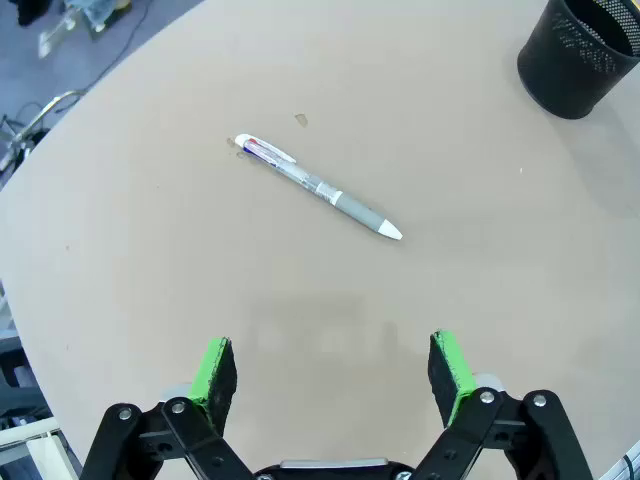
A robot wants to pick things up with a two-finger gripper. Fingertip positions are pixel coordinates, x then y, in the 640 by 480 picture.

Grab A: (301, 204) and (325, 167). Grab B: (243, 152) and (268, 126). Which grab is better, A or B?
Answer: A

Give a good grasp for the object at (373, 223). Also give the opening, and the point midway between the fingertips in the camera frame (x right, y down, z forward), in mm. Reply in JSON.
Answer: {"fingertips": [[301, 204], [327, 168]], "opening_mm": 32, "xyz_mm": [-4, -42, 253]}

